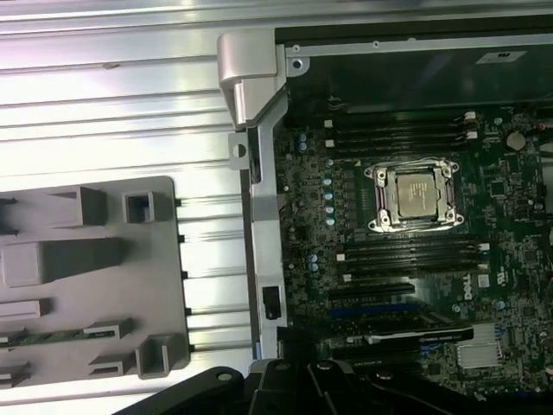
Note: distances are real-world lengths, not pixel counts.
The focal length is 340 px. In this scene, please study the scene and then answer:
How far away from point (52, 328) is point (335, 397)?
37.3 cm

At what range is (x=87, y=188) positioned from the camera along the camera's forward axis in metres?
0.339

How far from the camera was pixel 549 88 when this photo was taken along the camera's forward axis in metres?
0.322

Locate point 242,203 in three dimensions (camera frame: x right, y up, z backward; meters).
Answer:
(-0.035, 0.010, -0.366)

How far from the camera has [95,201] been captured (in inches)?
13.74

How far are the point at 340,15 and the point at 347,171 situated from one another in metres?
0.181

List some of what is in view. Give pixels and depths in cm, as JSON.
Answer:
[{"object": "ram", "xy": [39, 337], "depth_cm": 34.8}, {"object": "case wall", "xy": [260, 216], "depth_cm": 20.9}, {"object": "processor socket", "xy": [413, 194], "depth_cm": 35.4}]

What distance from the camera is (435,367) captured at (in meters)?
0.355

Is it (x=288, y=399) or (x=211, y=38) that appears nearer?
(x=288, y=399)

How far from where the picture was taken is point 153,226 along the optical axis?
367 millimetres

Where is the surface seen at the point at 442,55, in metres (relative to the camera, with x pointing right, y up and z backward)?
(0.112, 0.105, -0.227)

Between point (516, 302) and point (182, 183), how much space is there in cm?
37.9

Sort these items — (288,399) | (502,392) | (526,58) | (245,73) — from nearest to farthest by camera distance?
(288,399) < (245,73) < (526,58) < (502,392)

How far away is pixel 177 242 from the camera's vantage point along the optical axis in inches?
14.48

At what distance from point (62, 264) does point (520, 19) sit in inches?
13.99

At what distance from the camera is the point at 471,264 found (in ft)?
1.165

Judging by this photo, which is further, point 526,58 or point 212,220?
point 212,220

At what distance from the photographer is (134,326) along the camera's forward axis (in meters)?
0.362
